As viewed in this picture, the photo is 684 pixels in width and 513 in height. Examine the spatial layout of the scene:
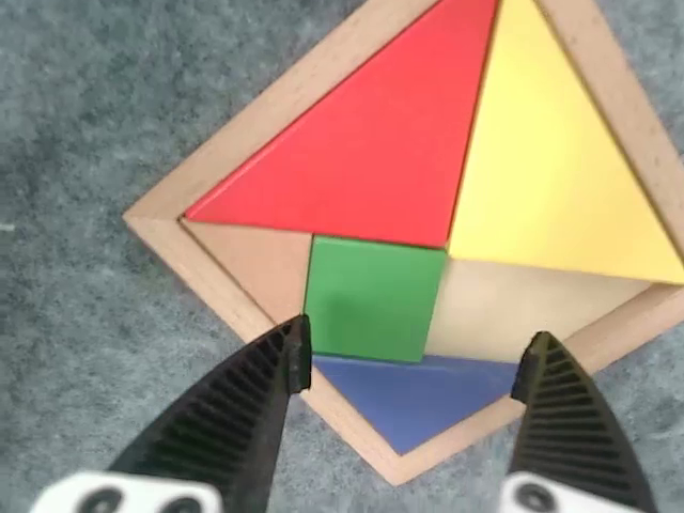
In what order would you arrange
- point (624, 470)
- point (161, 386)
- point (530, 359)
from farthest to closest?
point (161, 386) > point (530, 359) > point (624, 470)

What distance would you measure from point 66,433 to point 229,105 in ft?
0.40

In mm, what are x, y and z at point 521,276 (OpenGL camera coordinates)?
(50, -6, -142)

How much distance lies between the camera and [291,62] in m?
0.12

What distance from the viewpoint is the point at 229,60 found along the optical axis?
120mm

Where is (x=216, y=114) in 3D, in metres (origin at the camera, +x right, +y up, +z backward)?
(-0.035, 0.037, -0.124)

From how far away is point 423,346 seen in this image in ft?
0.46

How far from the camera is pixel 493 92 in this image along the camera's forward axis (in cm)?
11.9

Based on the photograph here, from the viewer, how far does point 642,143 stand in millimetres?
125

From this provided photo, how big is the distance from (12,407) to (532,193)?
173 millimetres

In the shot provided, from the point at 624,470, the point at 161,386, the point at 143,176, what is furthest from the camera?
the point at 161,386

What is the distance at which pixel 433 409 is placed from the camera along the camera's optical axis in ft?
0.49

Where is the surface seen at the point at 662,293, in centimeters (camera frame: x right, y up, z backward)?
(9.0, -1.1, -14.0)

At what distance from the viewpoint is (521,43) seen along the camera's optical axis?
11.5 centimetres

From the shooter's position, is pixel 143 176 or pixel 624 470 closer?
pixel 624 470

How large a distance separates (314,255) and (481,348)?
0.199 feet

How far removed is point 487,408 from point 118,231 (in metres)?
0.12

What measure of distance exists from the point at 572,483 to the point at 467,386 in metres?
0.07

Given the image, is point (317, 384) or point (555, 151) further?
point (317, 384)

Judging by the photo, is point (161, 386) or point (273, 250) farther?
point (161, 386)

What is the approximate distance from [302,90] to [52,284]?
9.2 centimetres

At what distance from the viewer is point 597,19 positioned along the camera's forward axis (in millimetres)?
114

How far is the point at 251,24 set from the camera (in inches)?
4.61
